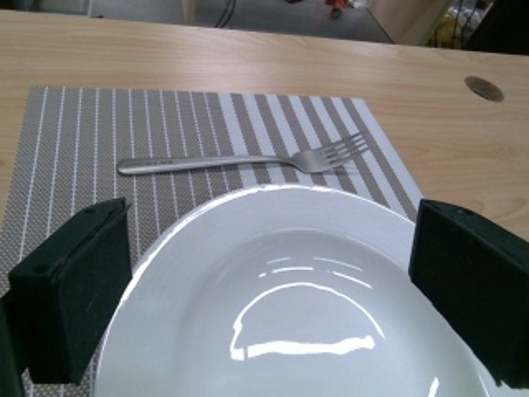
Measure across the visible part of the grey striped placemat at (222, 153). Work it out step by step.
True size ≈ 30.3 cm
Opposite edges: (10, 192), (377, 126)
Size in pixels = √((377 − 10)² + (192 − 126)²) = 373 px
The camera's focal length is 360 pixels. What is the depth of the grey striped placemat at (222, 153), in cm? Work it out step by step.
Distance from the camera = focal length × true size / size in pixels = 360 × 30.3 / 373 = 29.2 cm
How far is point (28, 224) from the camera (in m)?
0.211
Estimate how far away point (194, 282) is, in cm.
17.7
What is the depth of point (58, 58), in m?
0.312
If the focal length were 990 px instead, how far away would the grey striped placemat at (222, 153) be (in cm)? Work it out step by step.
Distance from the camera = focal length × true size / size in pixels = 990 × 30.3 / 373 = 80.4 cm
